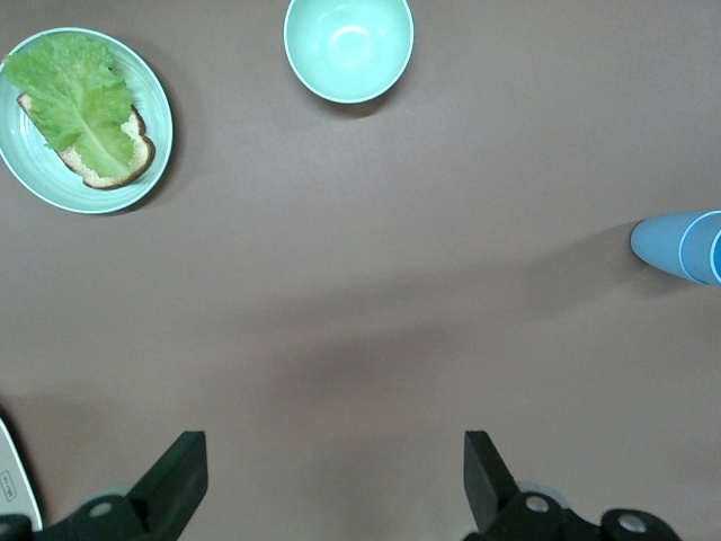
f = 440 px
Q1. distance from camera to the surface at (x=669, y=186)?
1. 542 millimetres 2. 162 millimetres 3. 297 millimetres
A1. 1.

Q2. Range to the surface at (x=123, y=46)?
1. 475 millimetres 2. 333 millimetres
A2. 1.

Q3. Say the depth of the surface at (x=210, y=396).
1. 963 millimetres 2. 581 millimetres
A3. 2.

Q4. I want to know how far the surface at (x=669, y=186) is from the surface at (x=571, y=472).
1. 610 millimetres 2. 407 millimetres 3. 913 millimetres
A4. 2.

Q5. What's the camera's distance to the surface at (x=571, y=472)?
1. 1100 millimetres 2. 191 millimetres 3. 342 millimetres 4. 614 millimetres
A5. 4.

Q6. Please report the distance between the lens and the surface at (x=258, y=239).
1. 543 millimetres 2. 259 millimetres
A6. 1.

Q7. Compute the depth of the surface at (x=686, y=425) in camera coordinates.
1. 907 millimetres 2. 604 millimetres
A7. 2.

